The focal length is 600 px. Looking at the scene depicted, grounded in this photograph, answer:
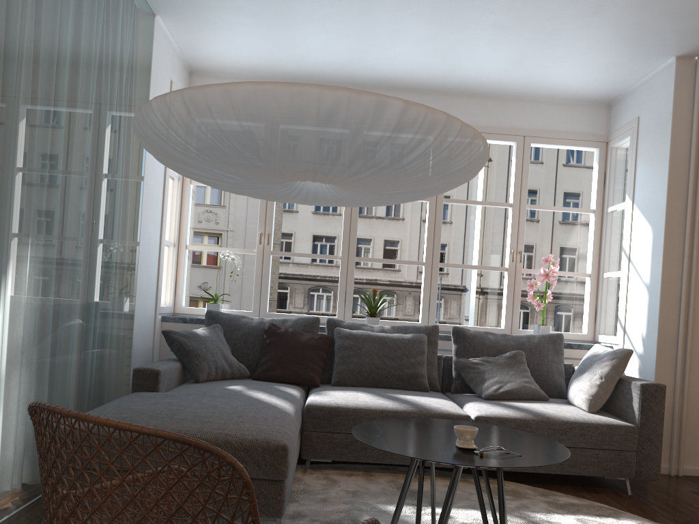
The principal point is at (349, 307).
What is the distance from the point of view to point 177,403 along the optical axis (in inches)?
115

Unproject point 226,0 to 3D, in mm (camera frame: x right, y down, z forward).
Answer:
(-752, -1875, 3685)

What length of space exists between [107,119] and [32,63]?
2.67 ft

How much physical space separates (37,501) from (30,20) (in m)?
2.05

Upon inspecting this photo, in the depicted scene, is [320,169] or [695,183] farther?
[695,183]

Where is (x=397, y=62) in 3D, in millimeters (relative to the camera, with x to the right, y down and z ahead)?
(353, -1800, 4433)

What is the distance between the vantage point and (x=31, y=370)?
262 cm

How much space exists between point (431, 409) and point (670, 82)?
2.78 m

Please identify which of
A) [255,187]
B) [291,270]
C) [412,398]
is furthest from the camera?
[291,270]

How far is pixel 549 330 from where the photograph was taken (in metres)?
4.76

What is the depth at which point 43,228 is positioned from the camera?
2.64m

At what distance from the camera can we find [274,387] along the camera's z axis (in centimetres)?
374

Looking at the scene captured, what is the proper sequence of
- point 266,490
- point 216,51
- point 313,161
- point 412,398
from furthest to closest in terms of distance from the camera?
1. point 216,51
2. point 412,398
3. point 266,490
4. point 313,161

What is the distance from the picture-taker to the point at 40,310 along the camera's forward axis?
8.73 ft

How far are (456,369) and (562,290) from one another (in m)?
50.7

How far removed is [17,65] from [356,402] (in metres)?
2.30

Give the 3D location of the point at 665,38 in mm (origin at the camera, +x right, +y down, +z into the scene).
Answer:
(1989, -1690, 3794)

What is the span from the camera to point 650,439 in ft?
11.3

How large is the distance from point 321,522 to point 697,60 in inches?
150

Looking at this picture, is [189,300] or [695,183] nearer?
[695,183]

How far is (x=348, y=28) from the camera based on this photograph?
3954 mm

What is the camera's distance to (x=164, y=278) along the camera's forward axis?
3161 centimetres

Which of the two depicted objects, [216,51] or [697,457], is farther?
[216,51]
